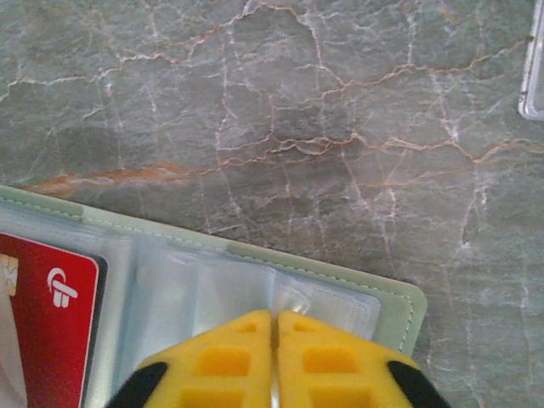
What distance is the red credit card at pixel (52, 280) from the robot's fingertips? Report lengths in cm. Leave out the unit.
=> 6.2
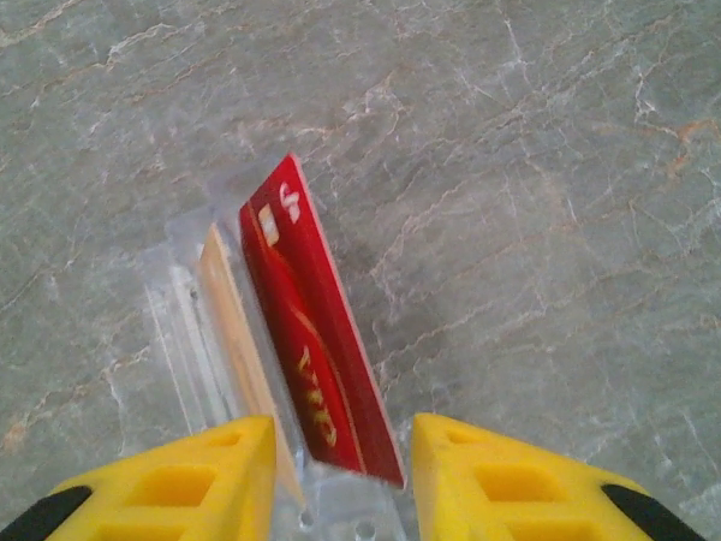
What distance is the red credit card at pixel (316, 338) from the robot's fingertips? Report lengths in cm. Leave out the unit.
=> 3.7
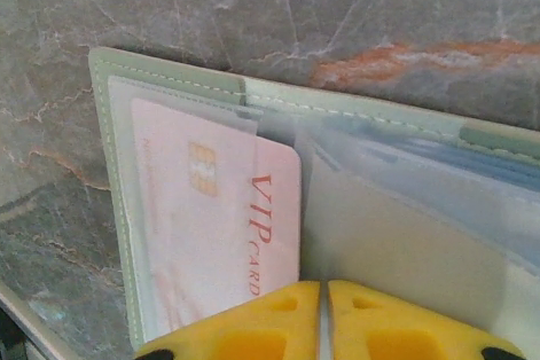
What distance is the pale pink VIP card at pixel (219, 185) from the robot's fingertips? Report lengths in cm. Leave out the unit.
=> 3.5
